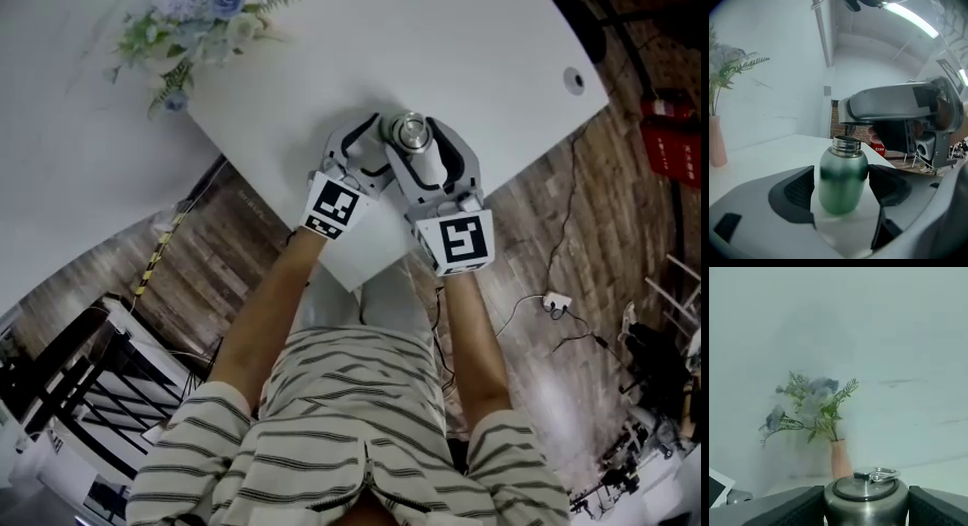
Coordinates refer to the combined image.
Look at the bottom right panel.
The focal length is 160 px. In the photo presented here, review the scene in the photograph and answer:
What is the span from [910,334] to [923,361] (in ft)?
0.337

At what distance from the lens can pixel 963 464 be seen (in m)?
0.376

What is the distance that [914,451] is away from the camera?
1.470 ft

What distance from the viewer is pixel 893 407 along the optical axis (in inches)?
18.47

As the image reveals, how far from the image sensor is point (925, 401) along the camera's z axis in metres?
0.460

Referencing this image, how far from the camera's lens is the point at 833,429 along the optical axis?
40.8cm

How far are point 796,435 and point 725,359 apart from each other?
0.406 meters

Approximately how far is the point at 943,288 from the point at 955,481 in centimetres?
71.0

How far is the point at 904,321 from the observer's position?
0.493 m

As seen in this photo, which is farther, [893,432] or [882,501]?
[893,432]

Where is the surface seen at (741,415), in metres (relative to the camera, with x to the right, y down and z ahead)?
(-0.344, 0.061, 0.523)

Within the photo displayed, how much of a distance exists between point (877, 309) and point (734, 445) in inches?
27.59

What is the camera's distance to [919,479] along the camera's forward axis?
0.355 metres

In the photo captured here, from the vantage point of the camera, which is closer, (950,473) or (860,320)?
(950,473)

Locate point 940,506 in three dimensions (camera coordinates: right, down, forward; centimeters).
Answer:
(5.2, 5.8, 6.0)

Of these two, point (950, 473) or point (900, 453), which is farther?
point (900, 453)

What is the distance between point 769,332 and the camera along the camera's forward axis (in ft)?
1.762
